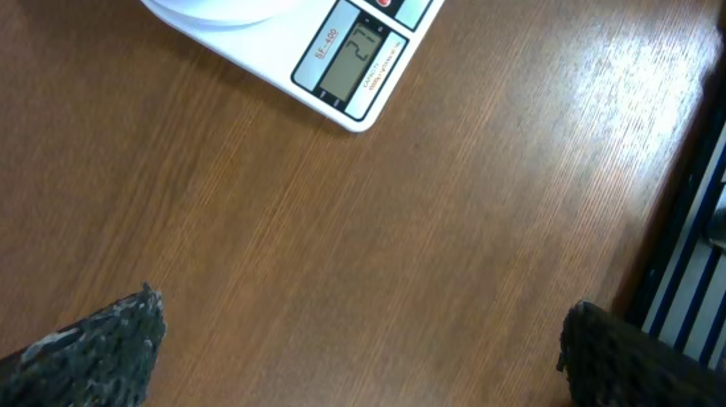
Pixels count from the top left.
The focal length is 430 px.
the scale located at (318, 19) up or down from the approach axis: up
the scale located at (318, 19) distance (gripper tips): 0.23 meters
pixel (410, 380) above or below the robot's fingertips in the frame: below
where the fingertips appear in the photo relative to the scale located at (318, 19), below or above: below
